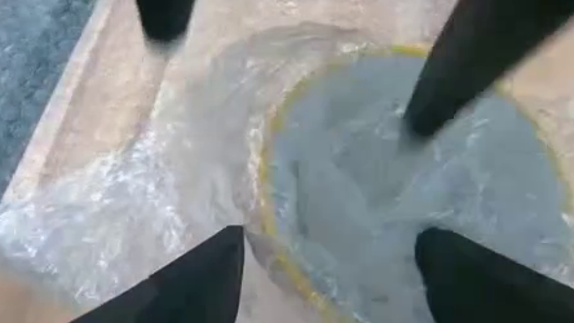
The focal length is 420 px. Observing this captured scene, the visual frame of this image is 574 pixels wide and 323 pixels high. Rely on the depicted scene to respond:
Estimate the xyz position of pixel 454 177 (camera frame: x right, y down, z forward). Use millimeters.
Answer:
(48, 5, 121)

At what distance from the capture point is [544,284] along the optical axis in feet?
0.230

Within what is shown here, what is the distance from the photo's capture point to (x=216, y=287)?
0.258ft

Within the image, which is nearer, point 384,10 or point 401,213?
point 401,213

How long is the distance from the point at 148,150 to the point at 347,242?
131 millimetres

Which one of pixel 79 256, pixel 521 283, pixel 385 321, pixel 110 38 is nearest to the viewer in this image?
pixel 521 283

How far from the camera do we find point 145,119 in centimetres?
22.4

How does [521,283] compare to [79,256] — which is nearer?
[521,283]

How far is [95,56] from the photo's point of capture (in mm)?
238

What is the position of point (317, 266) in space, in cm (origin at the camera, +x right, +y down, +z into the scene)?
(0.8, 2.8, 11.0)

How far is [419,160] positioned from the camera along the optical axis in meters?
0.121

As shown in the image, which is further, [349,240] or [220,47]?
[220,47]

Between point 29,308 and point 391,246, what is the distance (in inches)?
6.27

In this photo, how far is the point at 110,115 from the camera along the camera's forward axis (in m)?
0.223

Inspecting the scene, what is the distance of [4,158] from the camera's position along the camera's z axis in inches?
8.11

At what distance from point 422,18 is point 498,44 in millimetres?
231

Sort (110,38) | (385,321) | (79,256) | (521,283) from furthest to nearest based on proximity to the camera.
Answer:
(110,38)
(79,256)
(385,321)
(521,283)

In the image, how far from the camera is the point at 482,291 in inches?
2.97

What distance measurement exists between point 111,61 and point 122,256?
0.114m

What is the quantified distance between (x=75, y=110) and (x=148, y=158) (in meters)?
0.053

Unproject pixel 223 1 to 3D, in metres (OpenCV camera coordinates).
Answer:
(-0.041, -0.102, 0.267)

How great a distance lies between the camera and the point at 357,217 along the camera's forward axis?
0.114 m
